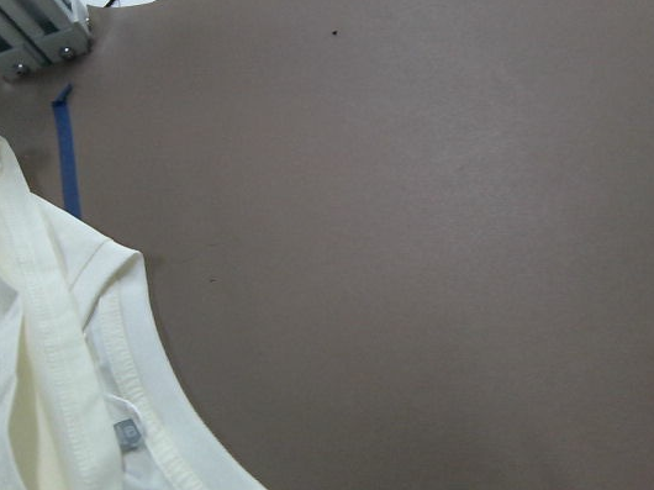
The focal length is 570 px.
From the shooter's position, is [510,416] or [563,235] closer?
[510,416]

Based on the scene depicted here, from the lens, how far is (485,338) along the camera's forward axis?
10.87 inches

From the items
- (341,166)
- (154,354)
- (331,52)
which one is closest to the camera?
(154,354)

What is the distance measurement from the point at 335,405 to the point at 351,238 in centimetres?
8.8

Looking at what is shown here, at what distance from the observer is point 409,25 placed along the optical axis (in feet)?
1.172

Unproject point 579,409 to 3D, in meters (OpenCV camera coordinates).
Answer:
(0.116, 0.075, 0.256)

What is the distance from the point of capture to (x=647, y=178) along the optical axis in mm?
291

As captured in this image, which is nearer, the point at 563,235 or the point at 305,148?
the point at 563,235

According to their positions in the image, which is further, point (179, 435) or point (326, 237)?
point (326, 237)

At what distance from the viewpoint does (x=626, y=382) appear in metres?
0.256

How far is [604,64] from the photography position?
32.0 centimetres

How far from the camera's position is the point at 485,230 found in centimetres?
29.7

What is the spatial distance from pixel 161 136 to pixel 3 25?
0.117m

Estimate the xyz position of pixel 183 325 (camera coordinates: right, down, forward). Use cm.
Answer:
(-7.7, 4.3, 31.1)

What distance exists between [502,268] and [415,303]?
48mm

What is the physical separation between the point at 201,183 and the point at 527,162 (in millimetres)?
187

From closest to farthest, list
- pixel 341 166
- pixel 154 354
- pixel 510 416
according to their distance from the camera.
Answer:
pixel 510 416, pixel 154 354, pixel 341 166

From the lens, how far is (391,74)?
0.346 m

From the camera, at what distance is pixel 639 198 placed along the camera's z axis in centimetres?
28.8

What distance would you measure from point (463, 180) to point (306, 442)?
15.9 centimetres

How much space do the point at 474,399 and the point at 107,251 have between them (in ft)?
0.715

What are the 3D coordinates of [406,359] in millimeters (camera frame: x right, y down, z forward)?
(39, 57, 280)

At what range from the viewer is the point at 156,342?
0.309m
